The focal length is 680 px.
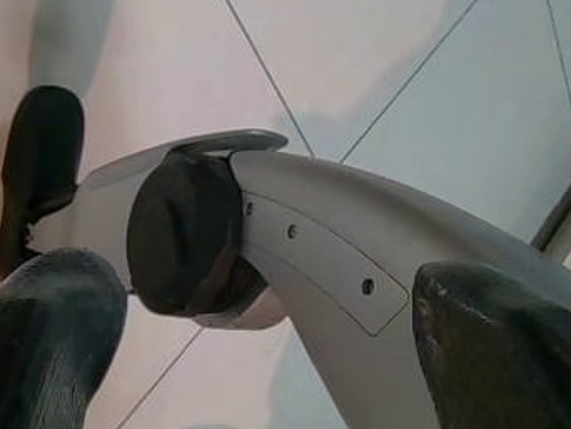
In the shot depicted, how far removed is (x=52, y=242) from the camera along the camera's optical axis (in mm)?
535

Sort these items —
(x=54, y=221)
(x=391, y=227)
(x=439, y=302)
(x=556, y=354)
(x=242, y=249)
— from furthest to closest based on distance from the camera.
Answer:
(x=54, y=221), (x=242, y=249), (x=391, y=227), (x=439, y=302), (x=556, y=354)

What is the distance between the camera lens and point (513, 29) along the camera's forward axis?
1.08m

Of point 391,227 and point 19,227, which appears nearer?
point 391,227

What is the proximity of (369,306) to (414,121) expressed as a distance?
2.574ft

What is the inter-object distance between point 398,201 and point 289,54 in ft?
1.92

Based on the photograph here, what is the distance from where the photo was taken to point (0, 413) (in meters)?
0.06

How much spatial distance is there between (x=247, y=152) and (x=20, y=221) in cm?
34.1

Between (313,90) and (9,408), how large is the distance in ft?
2.62

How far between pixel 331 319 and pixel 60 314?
17.8 centimetres

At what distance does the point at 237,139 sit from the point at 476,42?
77.4 centimetres

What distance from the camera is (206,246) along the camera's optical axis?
304mm

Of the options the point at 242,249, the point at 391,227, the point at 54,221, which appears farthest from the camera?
the point at 54,221

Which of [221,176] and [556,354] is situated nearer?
[556,354]

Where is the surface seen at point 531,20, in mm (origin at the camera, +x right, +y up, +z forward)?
(382, 303, 1110)

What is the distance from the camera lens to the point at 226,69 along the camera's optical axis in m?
0.75

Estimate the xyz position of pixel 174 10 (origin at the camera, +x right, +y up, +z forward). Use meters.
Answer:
(-0.114, 0.209, 0.689)

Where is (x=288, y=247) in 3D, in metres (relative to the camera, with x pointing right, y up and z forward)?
(0.001, -0.014, 0.274)

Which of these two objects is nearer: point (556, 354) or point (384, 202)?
point (556, 354)

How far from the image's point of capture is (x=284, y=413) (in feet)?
2.94

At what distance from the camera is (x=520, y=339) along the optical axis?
80mm

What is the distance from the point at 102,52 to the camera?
64.6cm

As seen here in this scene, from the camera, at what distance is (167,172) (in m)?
0.33
